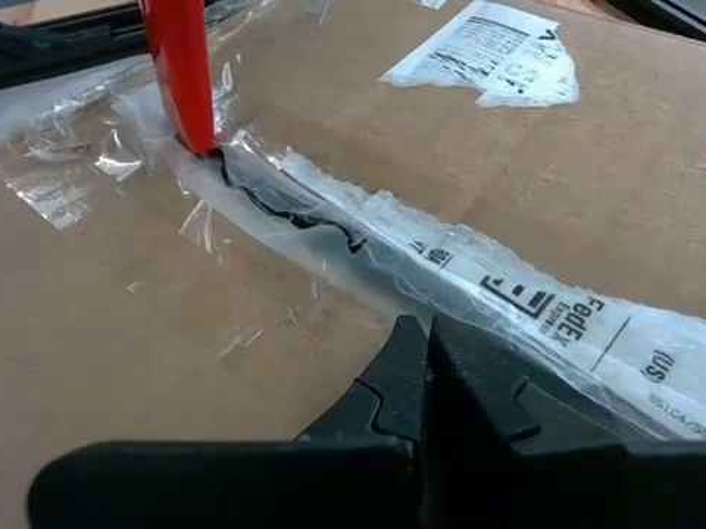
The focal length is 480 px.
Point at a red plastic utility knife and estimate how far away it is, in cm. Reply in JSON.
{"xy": [175, 28], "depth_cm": 13.5}
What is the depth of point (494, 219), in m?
0.13
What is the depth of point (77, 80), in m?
0.38
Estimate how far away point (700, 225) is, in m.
0.12
